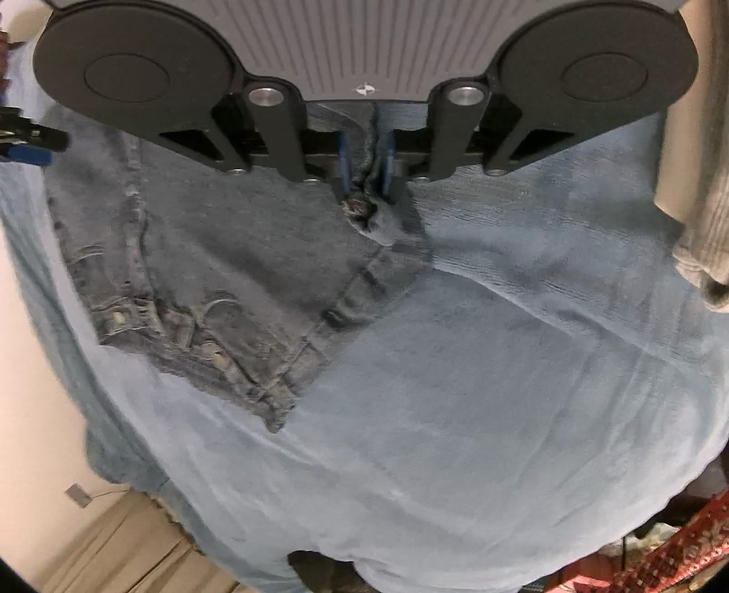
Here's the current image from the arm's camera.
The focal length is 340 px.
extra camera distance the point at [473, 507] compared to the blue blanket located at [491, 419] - 6 centimeters.
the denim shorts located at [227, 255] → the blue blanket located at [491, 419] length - 24 centimeters.
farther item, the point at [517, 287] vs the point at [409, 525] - The point at [409, 525].
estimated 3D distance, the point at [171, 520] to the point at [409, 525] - 132 centimeters.
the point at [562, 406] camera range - 21 centimeters.
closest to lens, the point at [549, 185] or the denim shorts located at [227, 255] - The point at [549, 185].
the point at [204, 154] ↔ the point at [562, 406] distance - 27 centimeters.
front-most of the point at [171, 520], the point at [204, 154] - The point at [204, 154].
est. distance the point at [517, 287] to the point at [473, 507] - 27 centimeters.
